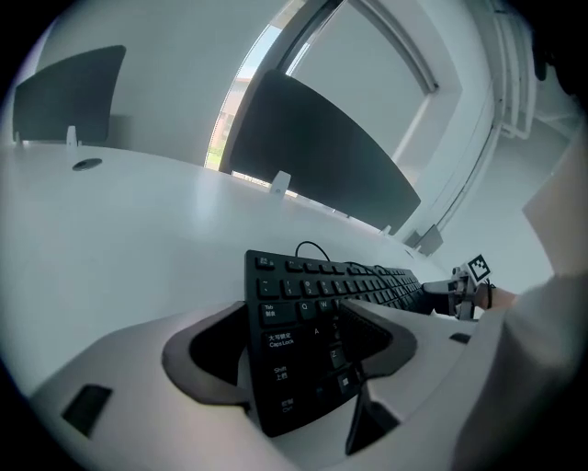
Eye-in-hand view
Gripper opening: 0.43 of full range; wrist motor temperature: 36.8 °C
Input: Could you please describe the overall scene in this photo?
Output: A wide-angle wrist or gripper camera looks across a pale tabletop at a black computer keyboard, with the gripper's dark-tipped fingers in the foreground. Dark upright panels stand along the far side of the table, in front of a pale wall and a window. On the right, part of another device with a black-and-white square marker can be seen.
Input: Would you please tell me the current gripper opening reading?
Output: The gripper opening is 0.43 of its full range.
Input: I'd like the distance from the camera to the point at 358,188. I need it in cm. No need to be exact.
Output: In this image, the depth of the point at 358,188 is roughly 40cm.
Input: the depth at the point at 258,326, in cm? No need to be exact.
Output: The picture puts the point at 258,326 at a depth of 8cm.
Input: Along the viewing direction, how far away is the point at 366,208, in cm? No need to be exact.
Output: The distance from the camera to the point at 366,208 is 46cm.
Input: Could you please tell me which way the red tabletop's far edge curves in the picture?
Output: The tabletop is white, not red.
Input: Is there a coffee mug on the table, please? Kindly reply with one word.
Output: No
Input: Camera-to-keyboard @ 303,281 range, in cm? No need to be exact.
Output: From the viewpoint of this photo, the keyboard @ 303,281 is 12cm away.
